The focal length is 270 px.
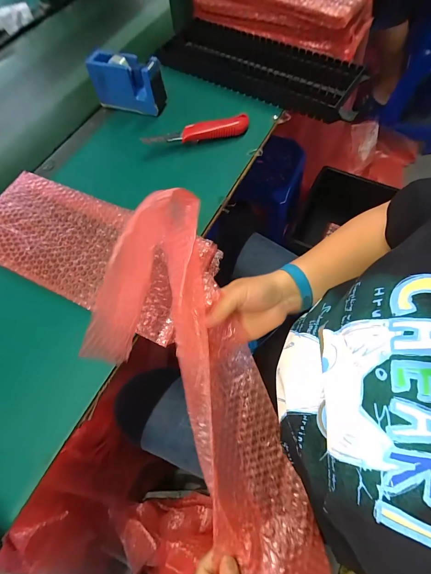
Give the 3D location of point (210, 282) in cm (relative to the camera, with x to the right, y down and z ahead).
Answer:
(-0.7, -0.6, 34.8)

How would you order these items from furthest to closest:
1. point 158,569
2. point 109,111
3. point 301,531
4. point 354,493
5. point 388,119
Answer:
1. point 388,119
2. point 158,569
3. point 109,111
4. point 301,531
5. point 354,493

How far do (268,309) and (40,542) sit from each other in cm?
96.3

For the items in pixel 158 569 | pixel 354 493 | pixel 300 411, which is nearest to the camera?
pixel 354 493

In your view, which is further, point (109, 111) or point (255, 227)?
point (255, 227)

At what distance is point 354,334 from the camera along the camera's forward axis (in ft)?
0.73

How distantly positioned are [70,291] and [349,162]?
1425mm

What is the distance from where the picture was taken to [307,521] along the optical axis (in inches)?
11.82

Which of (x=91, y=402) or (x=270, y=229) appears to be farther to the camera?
(x=270, y=229)

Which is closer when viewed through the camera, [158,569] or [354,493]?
[354,493]

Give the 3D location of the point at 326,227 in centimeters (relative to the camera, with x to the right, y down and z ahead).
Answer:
(49.8, -27.0, 122.0)

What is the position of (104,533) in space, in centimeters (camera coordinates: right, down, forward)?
(-32.6, 72.2, 79.3)

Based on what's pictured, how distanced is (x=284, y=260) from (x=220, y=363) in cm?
32.4

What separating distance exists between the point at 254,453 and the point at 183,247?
257 mm

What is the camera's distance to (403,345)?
0.19 m

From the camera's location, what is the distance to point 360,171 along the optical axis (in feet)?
4.42

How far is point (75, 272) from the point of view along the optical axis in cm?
38.8

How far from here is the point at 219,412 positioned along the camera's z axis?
32.2 centimetres

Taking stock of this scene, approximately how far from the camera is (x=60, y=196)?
1.435 feet

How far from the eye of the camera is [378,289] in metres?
0.22

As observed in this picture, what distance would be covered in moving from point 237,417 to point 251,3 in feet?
2.63

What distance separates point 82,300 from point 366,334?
34.5 cm

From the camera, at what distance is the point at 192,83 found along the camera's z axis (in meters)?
0.58
